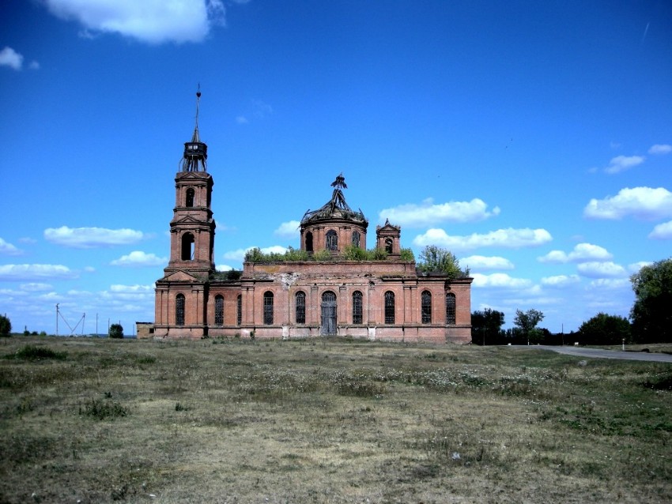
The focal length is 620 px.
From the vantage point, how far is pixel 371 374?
26062 millimetres

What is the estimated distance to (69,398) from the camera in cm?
1806

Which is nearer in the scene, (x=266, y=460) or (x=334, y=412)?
(x=266, y=460)

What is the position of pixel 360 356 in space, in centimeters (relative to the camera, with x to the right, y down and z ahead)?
(141, 595, 3522)

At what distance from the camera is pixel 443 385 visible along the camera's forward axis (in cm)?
2316

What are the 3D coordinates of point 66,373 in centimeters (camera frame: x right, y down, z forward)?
(-997, 448, 2289)

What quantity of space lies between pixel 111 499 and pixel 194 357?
75.1ft

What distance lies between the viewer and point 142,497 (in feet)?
32.9

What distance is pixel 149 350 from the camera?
36031mm

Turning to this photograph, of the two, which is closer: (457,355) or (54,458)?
(54,458)

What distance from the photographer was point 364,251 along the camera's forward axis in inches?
2291

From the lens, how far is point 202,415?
16.7m

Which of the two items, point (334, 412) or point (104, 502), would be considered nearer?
point (104, 502)

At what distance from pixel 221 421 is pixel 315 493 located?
6.10m

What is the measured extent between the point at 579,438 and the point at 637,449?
1.40 metres

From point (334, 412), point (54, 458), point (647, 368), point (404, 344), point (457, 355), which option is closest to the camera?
point (54, 458)

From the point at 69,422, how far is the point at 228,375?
10097 mm

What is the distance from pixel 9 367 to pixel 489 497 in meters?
20.9

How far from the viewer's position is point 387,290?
55.2 metres

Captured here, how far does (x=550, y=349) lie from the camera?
46.8 meters

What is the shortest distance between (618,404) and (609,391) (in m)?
3.32

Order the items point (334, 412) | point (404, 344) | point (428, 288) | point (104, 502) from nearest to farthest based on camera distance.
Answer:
1. point (104, 502)
2. point (334, 412)
3. point (404, 344)
4. point (428, 288)

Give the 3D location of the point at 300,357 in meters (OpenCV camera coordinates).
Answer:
(-1.94, 5.68, 33.38)
